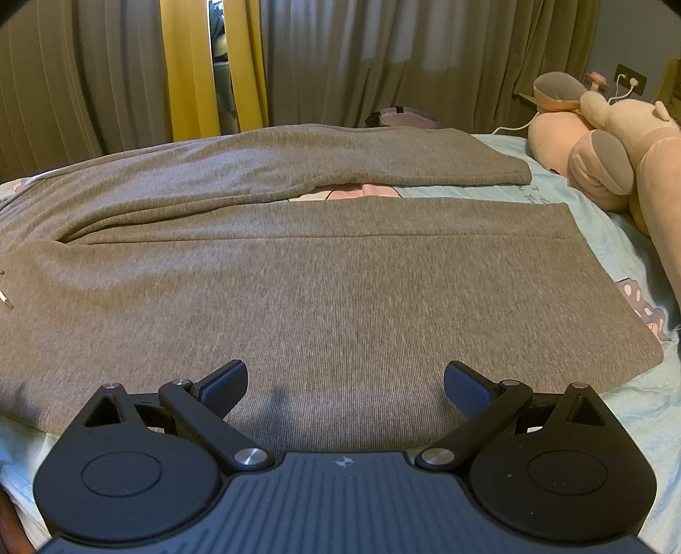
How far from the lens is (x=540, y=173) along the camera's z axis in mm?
408

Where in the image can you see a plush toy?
(613, 144)

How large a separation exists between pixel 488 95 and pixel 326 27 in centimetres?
67.9

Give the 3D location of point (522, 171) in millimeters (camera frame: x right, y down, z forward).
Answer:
(251, -172, 382)

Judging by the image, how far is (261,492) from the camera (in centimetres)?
4.6

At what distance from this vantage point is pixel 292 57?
2.886 ft

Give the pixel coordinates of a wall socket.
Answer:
(631, 79)

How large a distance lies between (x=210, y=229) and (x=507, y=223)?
29.1 centimetres

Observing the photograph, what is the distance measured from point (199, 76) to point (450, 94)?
93.4 cm

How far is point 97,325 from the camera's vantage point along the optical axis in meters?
0.186

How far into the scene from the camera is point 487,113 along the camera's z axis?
1.065m

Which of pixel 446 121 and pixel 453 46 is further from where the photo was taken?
pixel 446 121

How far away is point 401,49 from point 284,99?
47.3cm

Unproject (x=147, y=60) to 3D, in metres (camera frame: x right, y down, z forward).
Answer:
(-0.701, -0.810, 0.721)

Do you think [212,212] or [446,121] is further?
[446,121]

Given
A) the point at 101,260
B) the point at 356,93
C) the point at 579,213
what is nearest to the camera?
the point at 101,260

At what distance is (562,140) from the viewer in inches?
15.03

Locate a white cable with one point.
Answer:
(513, 129)

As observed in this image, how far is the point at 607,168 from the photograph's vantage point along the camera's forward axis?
302 mm

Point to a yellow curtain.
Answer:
(191, 68)

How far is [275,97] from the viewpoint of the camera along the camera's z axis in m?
0.986
